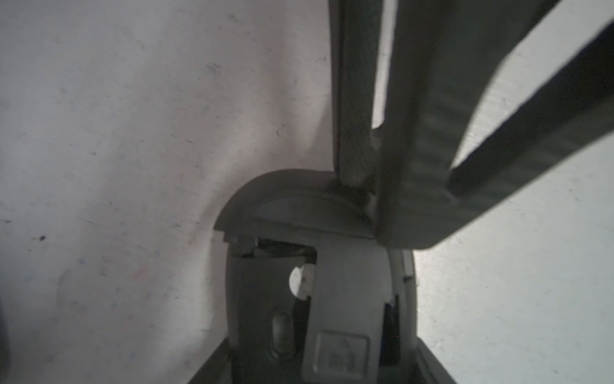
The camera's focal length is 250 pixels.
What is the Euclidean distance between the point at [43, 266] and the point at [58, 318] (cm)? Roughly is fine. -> Approximately 2 cm.
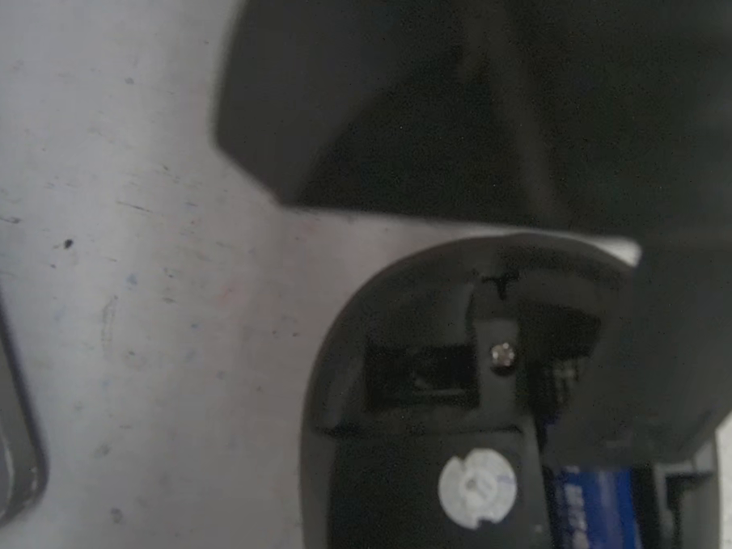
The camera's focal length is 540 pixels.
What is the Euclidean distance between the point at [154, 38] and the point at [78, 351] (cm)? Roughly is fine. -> Approximately 6 cm.
